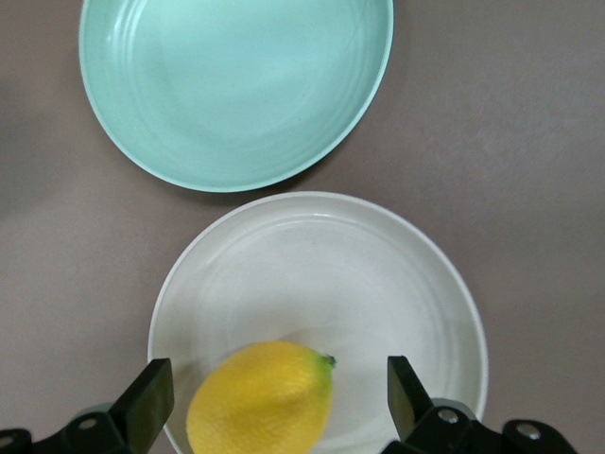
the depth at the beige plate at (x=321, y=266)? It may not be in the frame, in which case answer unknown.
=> 8.9 in
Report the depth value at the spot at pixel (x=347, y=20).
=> 9.1 in
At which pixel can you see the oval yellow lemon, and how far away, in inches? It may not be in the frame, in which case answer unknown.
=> (x=263, y=402), 6.9 in
